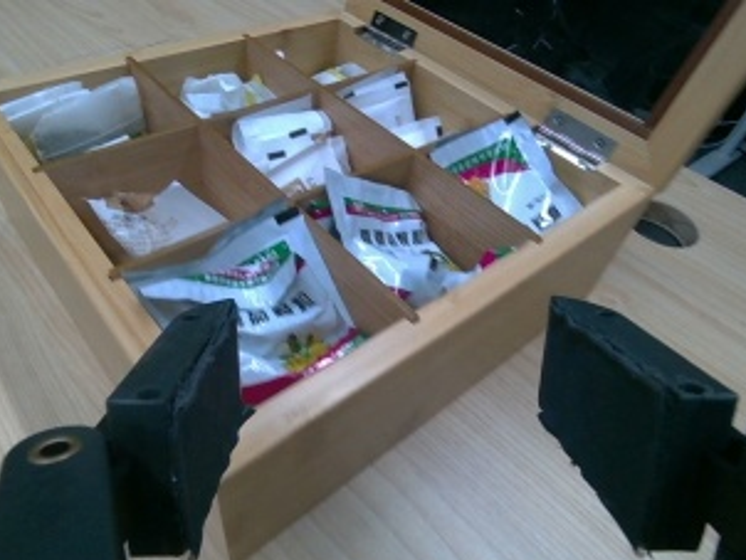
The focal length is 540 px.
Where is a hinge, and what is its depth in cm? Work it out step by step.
Location: (566, 136)
Edges: (543, 124), (608, 159)
Size in pixels = √((608 − 543)² + (159 − 124)²) = 74 px
Physical size ≈ 3.7 cm
Distance = focal length × physical size / size in pixels = 540 × 3.7 / 74 = 27.0 cm
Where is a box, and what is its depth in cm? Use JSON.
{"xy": [332, 423], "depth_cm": 16.0}
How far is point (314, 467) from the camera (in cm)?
17.6
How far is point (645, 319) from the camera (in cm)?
29.2
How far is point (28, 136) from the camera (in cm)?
24.6
